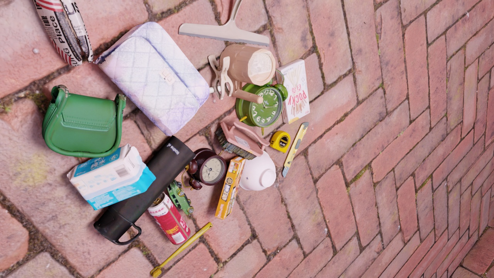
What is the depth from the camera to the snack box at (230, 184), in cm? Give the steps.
Edge pixels: (239, 156), (221, 219)
Physical size across the view ≈ 16.4 cm
Size in pixels = √((239 − 221)² + (219 − 156)²) = 66 px
Focal length ≈ 350 px
Depth = focal length × physical size / size in pixels = 350 × 16.4 / 66 = 87.0 cm
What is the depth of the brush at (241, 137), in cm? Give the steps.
Edge pixels: (218, 125), (261, 155)
Physical size across the view ≈ 12.9 cm
Size in pixels = √((261 − 218)² + (155 − 125)²) = 52 px
Depth = focal length × physical size / size in pixels = 350 × 12.9 / 52 = 86.8 cm
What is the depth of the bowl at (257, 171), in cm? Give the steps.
Edge pixels: (263, 151), (263, 189)
Physical size across the view ≈ 10.4 cm
Size in pixels = 189 − 151 = 38 px
Depth = focal length × physical size / size in pixels = 350 × 10.4 / 38 = 95.8 cm
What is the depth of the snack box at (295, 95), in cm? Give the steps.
Edge pixels: (290, 62), (296, 120)
Physical size across the view ≈ 15.7 cm
Size in pixels = √((296 − 290)² + (120 − 62)²) = 58 px
Depth = focal length × physical size / size in pixels = 350 × 15.7 / 58 = 94.7 cm
